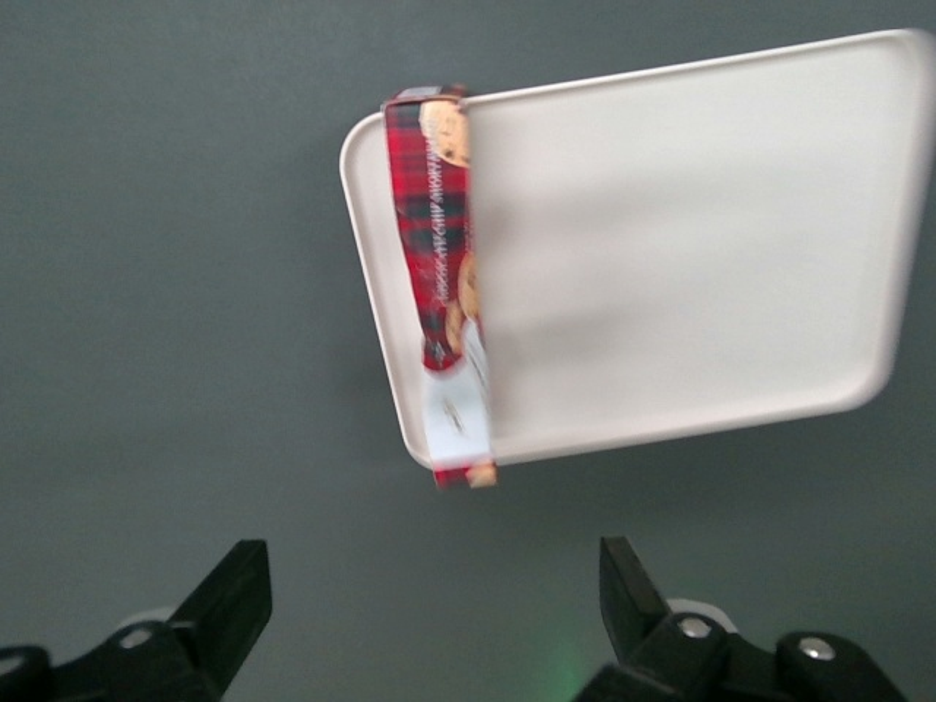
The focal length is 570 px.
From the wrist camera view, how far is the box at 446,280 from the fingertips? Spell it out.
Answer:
Seventeen centimetres.
